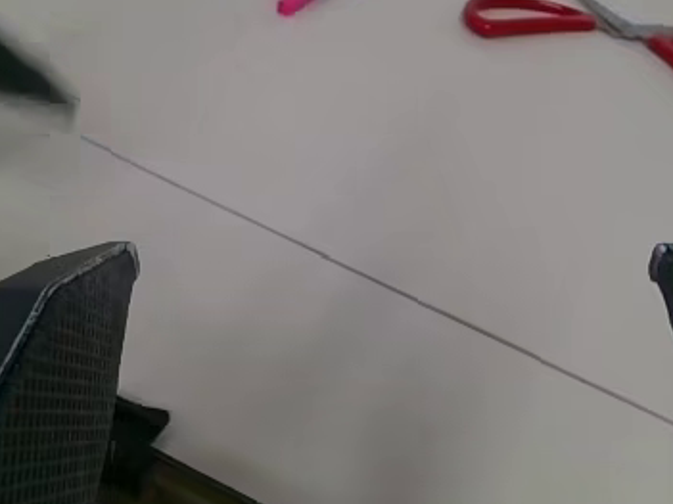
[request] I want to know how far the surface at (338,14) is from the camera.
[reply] 45.7 cm.
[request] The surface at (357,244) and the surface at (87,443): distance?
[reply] 23.5 cm.
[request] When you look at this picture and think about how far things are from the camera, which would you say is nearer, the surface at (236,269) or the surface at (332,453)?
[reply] The surface at (332,453).
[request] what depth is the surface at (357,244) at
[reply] 31.2 cm.
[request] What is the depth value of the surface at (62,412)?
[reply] 7.4 cm.
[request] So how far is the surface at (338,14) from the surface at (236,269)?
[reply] 22.5 cm.
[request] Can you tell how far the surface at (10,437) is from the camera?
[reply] 6.3 cm.
